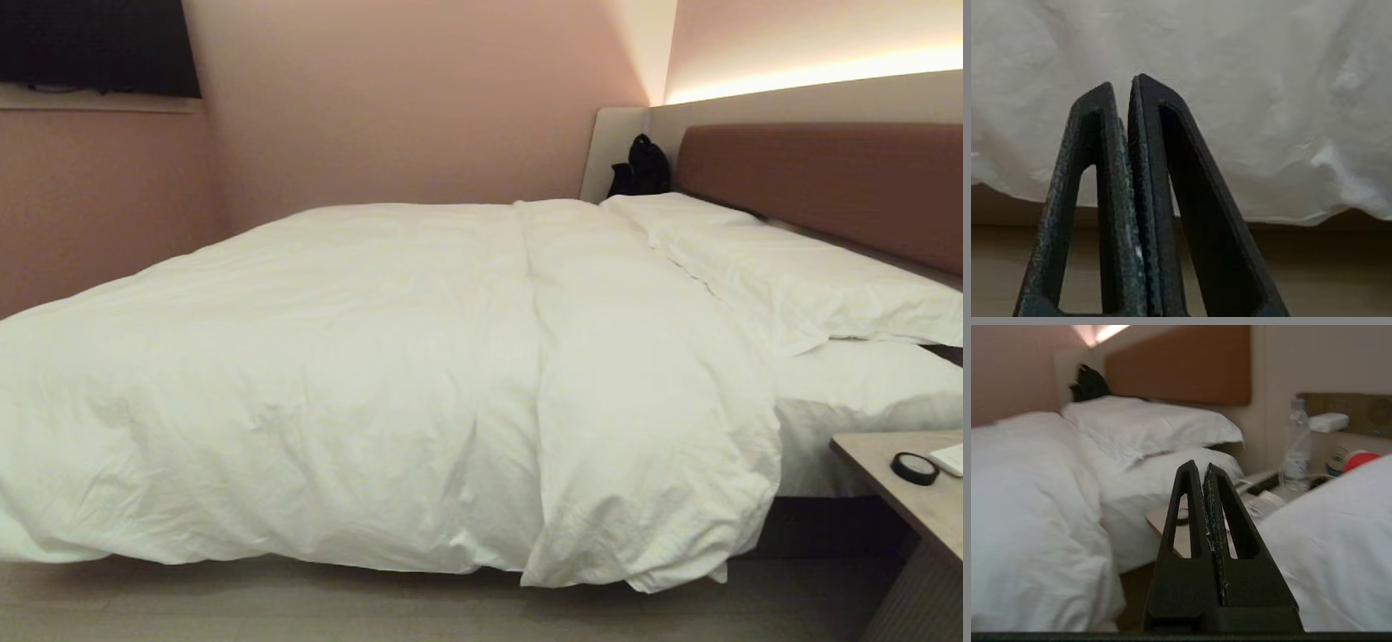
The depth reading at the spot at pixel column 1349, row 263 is 101 centimeters.
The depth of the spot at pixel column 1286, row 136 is 72 centimeters.
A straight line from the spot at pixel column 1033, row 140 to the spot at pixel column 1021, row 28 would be 12 centimeters long.
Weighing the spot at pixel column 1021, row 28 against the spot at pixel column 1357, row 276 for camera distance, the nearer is the spot at pixel column 1021, row 28.
